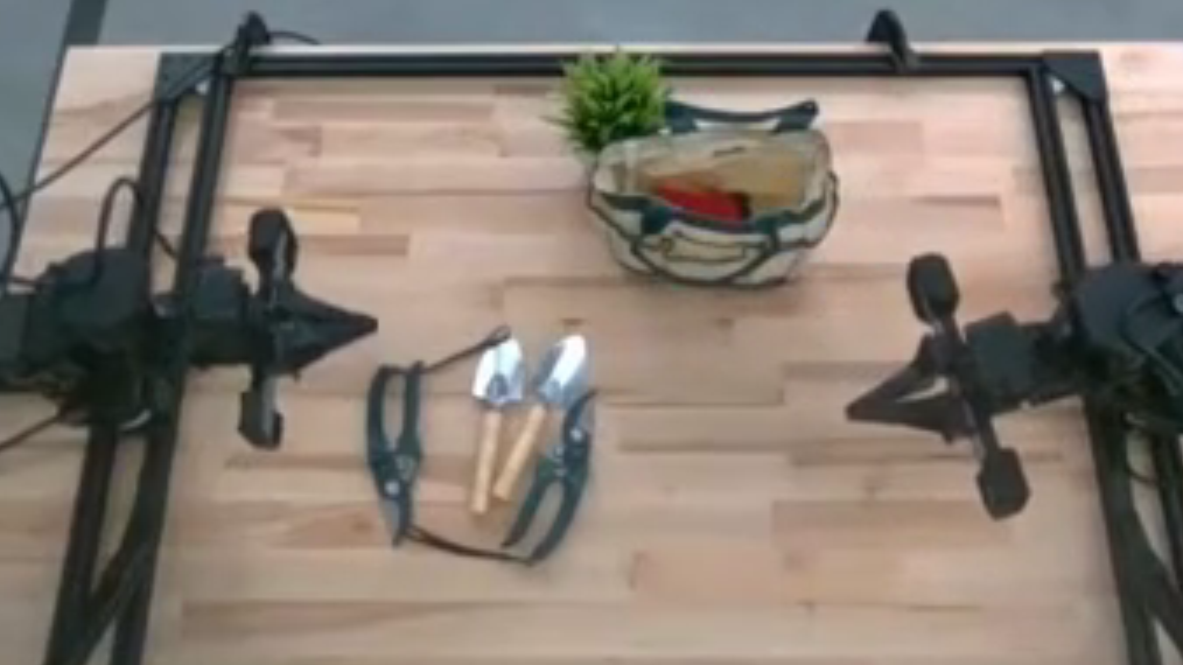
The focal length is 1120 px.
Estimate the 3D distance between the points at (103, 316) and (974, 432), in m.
0.614
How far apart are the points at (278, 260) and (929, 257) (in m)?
0.508
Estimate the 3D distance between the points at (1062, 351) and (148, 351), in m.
0.672
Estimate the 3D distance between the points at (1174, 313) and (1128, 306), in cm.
2.7
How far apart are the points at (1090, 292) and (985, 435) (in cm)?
13.0
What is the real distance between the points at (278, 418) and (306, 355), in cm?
5.4
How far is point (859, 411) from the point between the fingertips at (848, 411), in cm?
0.9
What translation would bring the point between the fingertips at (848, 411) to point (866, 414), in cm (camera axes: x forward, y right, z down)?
-1.0, 1.0, 0.1
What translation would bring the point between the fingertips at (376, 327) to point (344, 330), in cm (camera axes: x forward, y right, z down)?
-1.1, -2.2, 0.2
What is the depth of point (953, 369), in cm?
80.2
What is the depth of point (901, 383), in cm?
80.1
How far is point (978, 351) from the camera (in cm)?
73.6
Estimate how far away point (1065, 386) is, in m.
0.777
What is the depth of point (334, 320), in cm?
87.8
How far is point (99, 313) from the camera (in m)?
0.777
